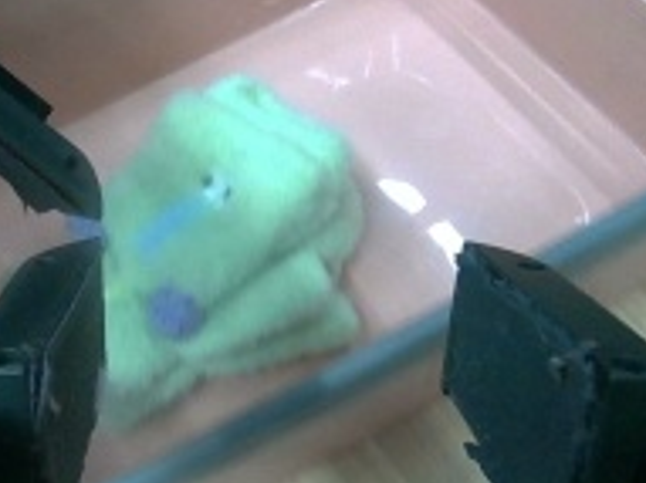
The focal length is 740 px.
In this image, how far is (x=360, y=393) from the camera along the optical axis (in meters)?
0.157

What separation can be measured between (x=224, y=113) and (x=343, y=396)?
113mm

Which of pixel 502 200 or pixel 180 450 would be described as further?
pixel 502 200

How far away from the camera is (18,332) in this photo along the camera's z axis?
74 millimetres

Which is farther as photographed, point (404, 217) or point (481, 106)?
point (481, 106)

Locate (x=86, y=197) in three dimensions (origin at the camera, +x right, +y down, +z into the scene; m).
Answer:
(-0.046, -0.009, 0.137)

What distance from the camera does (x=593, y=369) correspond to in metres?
0.075

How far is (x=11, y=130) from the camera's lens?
0.415 ft

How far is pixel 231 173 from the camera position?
0.728 ft

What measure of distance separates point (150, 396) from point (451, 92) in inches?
6.47

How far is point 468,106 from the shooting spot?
291 millimetres

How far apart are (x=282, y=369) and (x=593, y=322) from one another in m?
0.165

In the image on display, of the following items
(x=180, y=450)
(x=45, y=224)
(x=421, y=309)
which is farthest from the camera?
(x=45, y=224)

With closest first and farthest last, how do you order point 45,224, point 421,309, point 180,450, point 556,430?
point 556,430 → point 180,450 → point 421,309 → point 45,224

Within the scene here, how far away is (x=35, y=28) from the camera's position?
26.0 cm

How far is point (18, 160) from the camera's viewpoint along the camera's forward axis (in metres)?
0.129

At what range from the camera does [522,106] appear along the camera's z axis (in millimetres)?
289

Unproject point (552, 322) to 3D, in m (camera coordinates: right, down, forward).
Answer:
(0.024, 0.009, 0.082)

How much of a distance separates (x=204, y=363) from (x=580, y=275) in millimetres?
106

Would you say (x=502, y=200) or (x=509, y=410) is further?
(x=502, y=200)

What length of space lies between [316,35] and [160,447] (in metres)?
0.182

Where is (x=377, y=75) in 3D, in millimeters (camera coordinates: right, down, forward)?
(20, -66, 302)

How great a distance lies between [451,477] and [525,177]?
11.0 centimetres
